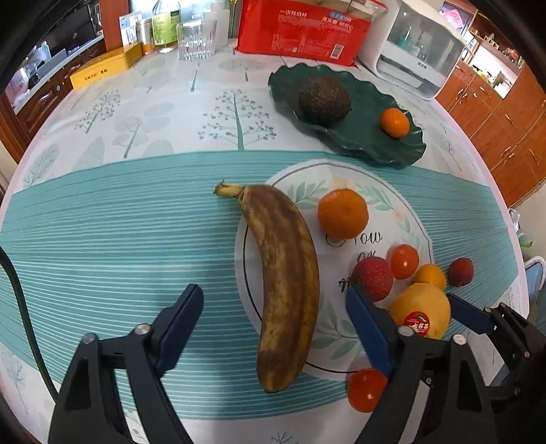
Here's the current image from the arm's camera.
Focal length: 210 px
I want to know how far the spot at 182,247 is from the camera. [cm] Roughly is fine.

about 15 cm

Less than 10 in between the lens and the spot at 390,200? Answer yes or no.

yes

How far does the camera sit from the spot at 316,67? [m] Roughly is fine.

about 0.28 m

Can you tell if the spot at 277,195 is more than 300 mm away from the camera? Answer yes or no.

no

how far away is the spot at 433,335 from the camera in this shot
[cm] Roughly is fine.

about 10 cm

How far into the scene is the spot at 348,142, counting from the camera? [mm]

about 198 mm

